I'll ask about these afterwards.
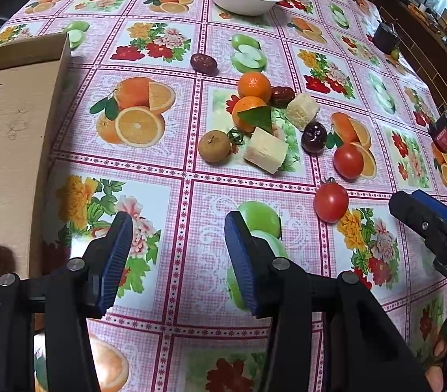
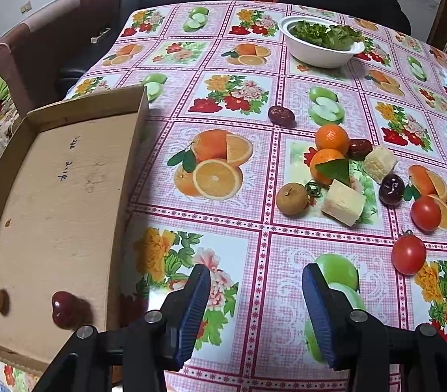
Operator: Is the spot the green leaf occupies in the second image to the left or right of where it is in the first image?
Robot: Right.
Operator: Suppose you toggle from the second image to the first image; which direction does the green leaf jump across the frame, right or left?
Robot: Left.
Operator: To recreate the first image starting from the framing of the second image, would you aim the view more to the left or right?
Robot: Right.
